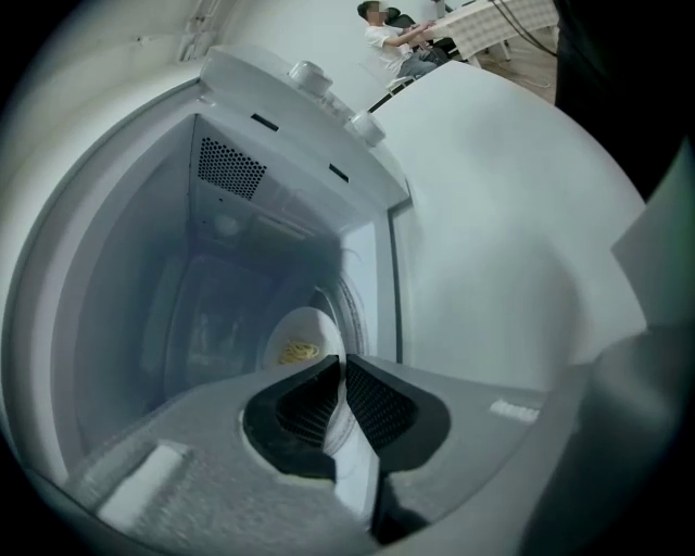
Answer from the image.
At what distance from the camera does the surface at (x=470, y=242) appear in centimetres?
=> About 13.3 centimeters
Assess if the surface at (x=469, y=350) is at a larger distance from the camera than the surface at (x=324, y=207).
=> No
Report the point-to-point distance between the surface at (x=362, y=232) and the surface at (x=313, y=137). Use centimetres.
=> About 10.5 centimeters
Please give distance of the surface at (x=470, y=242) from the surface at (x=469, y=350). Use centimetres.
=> About 9.7 centimeters
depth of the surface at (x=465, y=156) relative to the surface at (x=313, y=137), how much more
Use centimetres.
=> About 4.1 centimeters
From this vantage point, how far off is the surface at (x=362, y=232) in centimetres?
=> About 17.4 centimeters
